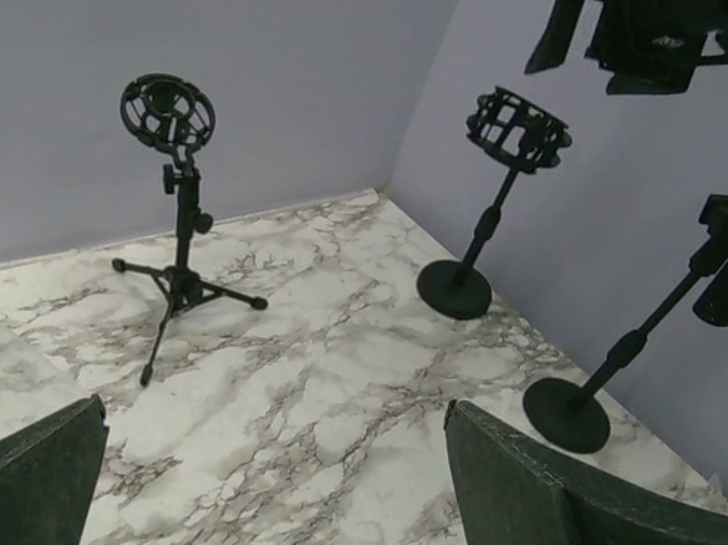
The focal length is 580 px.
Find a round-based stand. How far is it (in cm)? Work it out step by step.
Position in the image: (578, 430)
Opposite edges: (534, 383), (599, 448)
Span in pixels = sqrt((599 - 534)**2 + (448 - 383)**2) = 92 px
Real span ~ 10.6 cm
Depth = focal length * real span / span in pixels = 580 * 10.6 / 92 = 66.8 cm
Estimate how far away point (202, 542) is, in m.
0.508
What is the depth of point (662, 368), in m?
0.752
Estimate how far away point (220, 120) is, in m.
0.737
